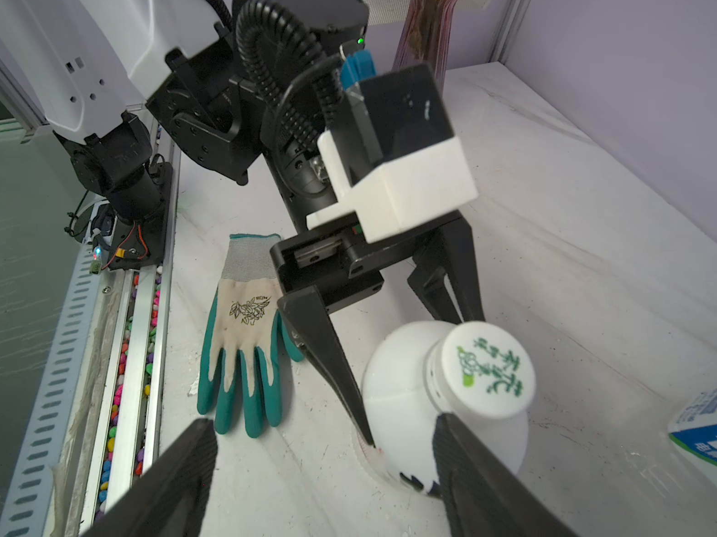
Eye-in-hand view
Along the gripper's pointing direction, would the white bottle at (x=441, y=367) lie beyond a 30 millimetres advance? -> nope
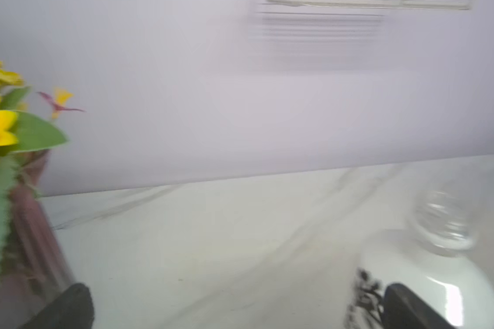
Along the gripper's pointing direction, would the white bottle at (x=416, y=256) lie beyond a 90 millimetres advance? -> nope
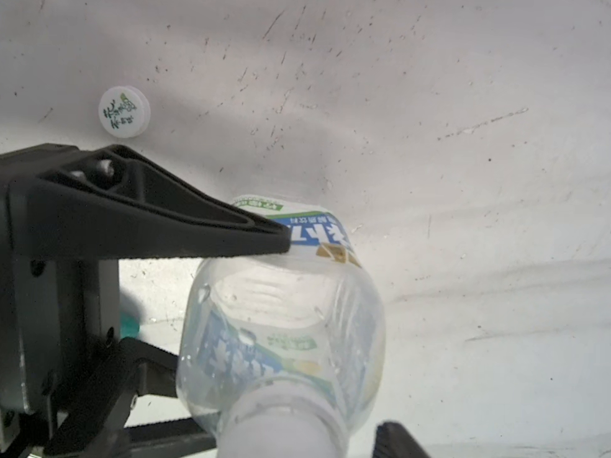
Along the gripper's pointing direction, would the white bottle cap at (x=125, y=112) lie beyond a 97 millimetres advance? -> yep
